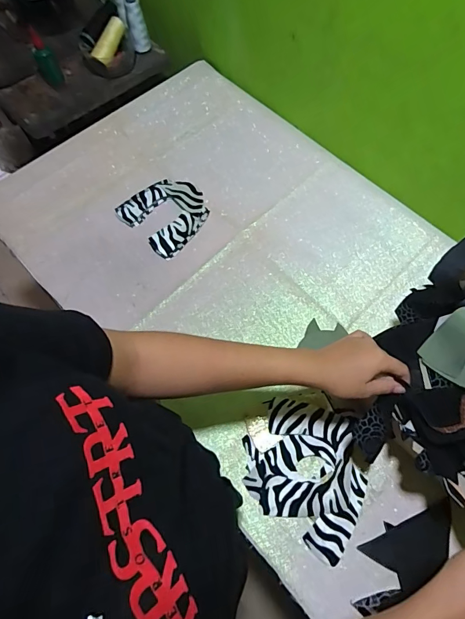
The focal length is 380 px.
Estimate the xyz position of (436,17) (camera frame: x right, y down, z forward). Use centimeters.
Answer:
(27.6, -39.4, 48.1)

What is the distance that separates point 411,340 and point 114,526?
415mm

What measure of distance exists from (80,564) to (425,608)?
0.309 meters

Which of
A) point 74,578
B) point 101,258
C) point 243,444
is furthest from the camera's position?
point 101,258

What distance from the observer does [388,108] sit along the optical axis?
0.601 m

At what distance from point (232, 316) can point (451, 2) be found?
0.526 meters

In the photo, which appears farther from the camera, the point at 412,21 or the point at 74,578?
the point at 412,21

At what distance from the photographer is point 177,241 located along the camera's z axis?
0.682 metres

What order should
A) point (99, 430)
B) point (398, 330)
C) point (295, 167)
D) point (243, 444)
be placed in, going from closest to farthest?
point (99, 430) < point (398, 330) < point (243, 444) < point (295, 167)

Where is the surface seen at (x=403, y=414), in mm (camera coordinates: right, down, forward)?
(210, 126, 453)

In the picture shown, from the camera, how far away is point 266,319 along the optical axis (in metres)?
0.633

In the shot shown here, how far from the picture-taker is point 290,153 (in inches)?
30.54

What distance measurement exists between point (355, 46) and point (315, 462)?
25.99 inches

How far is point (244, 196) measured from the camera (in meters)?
0.735

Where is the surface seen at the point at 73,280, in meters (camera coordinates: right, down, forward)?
(-0.276, -0.053, 0.669)

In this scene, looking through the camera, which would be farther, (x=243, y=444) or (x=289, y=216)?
(x=289, y=216)

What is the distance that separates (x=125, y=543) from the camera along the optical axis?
0.691 feet

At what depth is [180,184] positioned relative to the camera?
0.735 metres

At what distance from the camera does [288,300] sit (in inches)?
25.32

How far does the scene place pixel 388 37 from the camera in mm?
548

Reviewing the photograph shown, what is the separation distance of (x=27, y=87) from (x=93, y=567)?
1002mm

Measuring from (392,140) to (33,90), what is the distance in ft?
2.602

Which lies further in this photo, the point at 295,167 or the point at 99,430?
the point at 295,167
